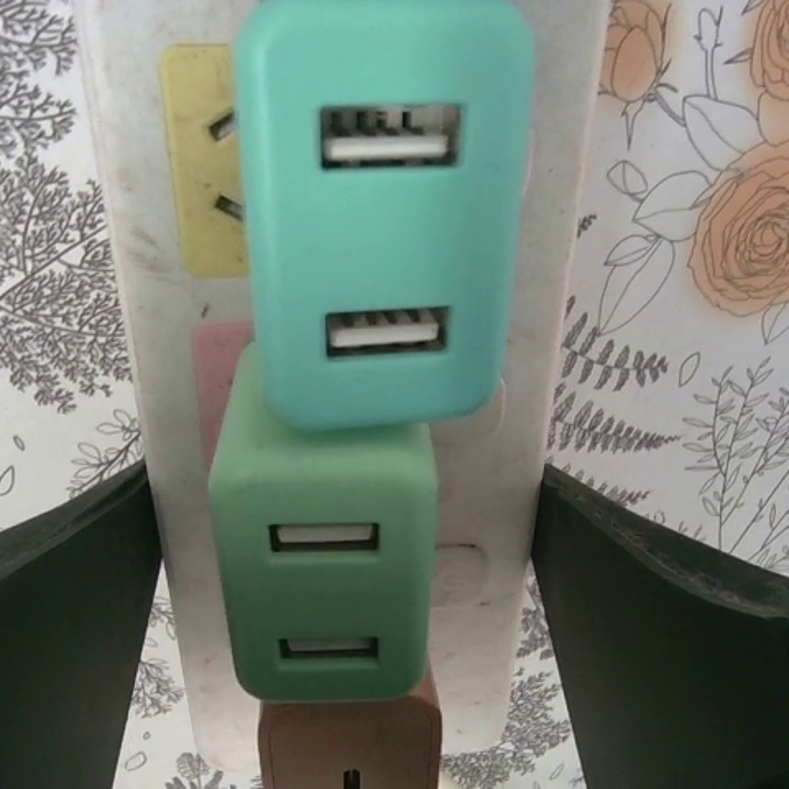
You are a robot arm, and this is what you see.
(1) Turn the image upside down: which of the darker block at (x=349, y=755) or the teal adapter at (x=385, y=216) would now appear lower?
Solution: The teal adapter
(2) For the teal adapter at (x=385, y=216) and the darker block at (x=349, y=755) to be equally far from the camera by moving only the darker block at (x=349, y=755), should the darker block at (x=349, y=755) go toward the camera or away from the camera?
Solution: Toward the camera
